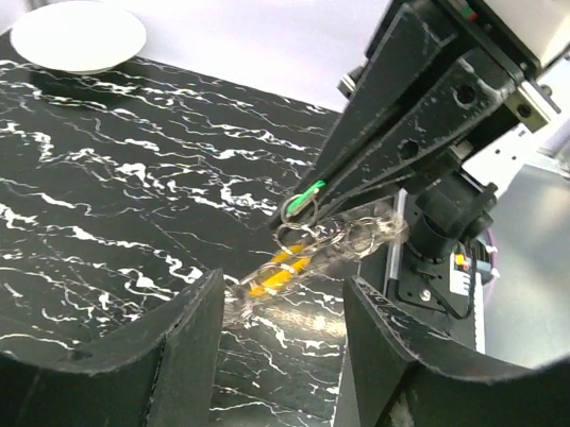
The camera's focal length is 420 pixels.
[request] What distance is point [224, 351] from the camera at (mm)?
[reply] Around 461 mm.
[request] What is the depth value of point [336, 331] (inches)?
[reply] The depth is 19.5 in.
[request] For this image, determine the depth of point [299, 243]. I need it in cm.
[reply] 21.0 cm.
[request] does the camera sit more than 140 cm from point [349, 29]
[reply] No.
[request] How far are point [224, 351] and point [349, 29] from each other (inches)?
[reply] 21.6 in or so.
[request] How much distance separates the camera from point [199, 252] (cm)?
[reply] The depth is 53.6 cm.
